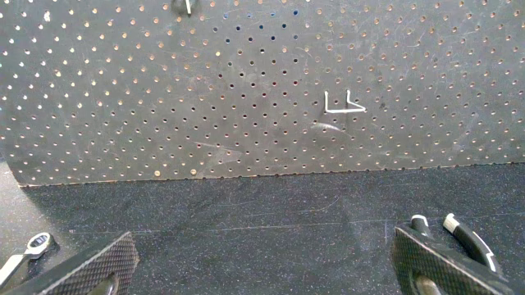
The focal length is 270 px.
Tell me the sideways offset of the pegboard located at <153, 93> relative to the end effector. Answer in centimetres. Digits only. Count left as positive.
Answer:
+14.4
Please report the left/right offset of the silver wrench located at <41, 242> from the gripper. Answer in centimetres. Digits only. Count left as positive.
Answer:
+25.1
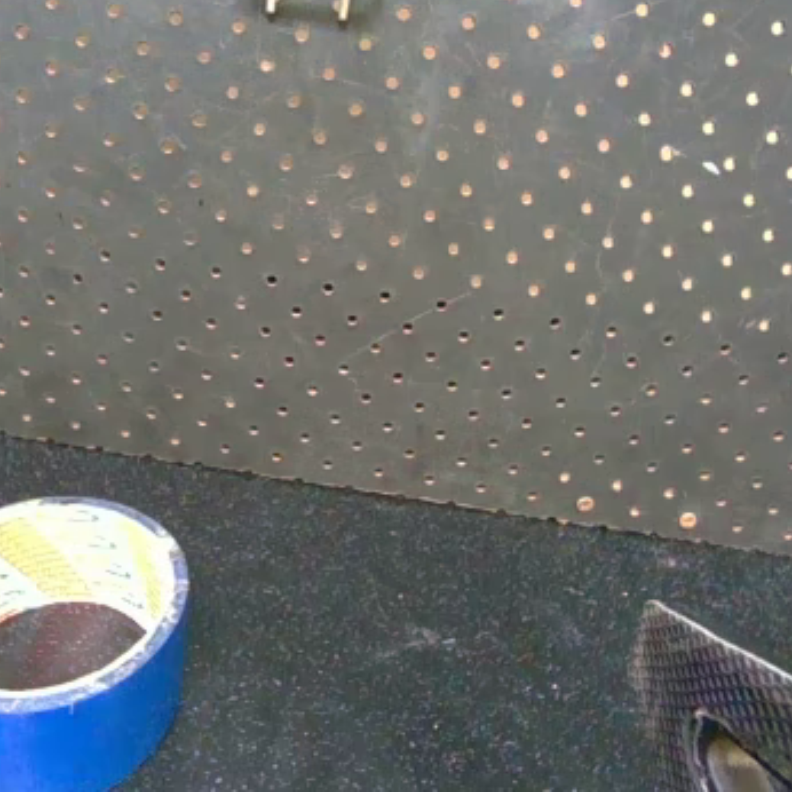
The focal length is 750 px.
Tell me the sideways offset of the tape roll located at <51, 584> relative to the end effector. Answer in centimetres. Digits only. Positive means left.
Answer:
+9.4
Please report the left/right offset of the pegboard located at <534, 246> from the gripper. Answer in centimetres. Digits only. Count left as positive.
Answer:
-10.1
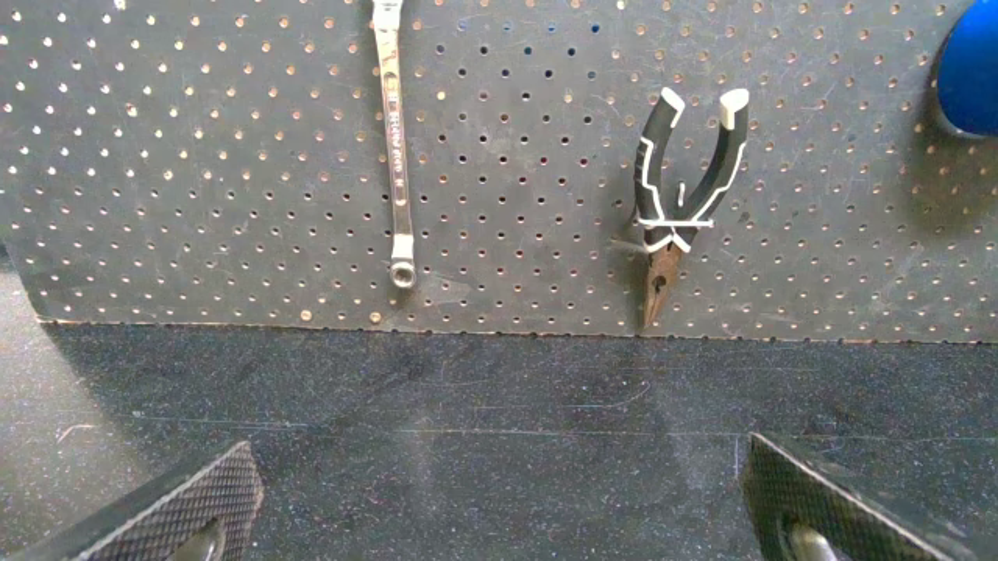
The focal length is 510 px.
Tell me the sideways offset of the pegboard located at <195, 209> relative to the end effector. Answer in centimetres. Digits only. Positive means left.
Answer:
+21.7
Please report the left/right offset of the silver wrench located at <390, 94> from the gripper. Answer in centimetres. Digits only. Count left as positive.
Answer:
+7.2
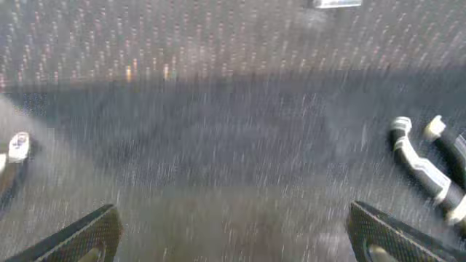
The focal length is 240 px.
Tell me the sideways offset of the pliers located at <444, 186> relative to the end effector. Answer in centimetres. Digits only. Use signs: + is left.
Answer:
-18.4
